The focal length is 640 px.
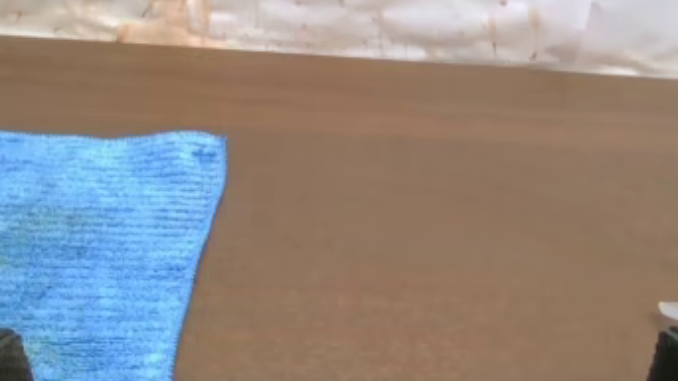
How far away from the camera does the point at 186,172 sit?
16.72 inches

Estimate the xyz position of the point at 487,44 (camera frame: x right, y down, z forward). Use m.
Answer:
(0.145, -0.144, 0.623)

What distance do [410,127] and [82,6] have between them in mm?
333

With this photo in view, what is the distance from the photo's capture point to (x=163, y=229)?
38.0 centimetres

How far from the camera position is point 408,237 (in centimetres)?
40.0

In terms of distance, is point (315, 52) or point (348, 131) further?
point (315, 52)

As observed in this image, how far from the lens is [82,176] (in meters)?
0.415

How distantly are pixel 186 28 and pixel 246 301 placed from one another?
352 mm

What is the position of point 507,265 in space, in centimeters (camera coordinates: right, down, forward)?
(9.9, 4.4, 38.7)

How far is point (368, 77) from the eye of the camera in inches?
22.96

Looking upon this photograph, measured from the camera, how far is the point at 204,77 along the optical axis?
1.822ft

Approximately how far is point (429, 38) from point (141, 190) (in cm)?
33.5

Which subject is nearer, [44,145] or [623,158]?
[44,145]

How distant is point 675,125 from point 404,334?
0.365m

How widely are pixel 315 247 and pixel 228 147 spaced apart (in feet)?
0.405

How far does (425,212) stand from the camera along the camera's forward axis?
1.387 ft

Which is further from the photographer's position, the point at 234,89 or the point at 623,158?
the point at 234,89

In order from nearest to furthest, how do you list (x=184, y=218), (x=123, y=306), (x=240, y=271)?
(x=123, y=306), (x=240, y=271), (x=184, y=218)

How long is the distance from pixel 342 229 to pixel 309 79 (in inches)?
8.28

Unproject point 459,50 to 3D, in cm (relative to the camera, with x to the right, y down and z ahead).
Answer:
(11.9, -13.9, 62.6)

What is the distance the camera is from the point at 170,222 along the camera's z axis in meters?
0.386

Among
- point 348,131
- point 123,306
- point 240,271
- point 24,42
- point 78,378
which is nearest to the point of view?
point 78,378

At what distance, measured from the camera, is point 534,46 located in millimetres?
626
